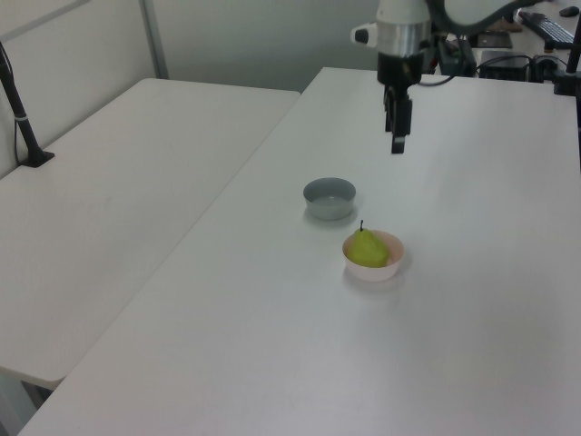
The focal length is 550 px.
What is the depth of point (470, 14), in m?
0.740
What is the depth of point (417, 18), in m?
0.846
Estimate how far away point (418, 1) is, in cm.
83.4
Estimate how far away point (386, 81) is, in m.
0.914
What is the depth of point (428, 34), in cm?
87.5
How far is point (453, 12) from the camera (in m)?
0.744
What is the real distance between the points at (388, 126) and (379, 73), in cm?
13.8
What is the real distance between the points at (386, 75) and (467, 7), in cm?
19.6
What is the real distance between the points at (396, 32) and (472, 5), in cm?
14.6
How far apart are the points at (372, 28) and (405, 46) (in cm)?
6.5
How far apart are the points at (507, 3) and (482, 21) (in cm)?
3.7
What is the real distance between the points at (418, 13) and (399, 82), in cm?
11.0
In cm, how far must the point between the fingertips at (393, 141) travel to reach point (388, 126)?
4.4
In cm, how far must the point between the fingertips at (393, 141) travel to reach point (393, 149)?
5.1
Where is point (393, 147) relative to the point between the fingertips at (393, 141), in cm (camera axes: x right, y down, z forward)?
-0.9, 1.8, -4.8
